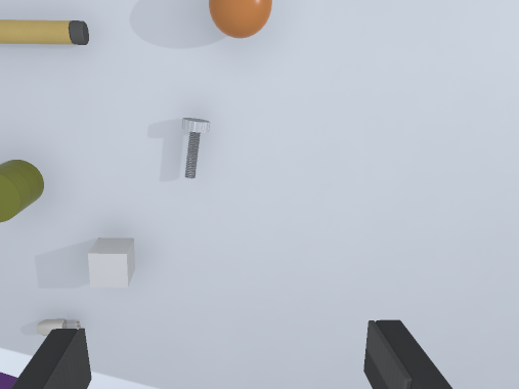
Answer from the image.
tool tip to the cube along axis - 22.3 cm.
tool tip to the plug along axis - 24.7 cm.
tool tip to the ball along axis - 20.6 cm.
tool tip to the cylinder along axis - 20.6 cm.
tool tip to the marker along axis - 23.2 cm.
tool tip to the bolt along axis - 24.1 cm.
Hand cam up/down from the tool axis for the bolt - Up.
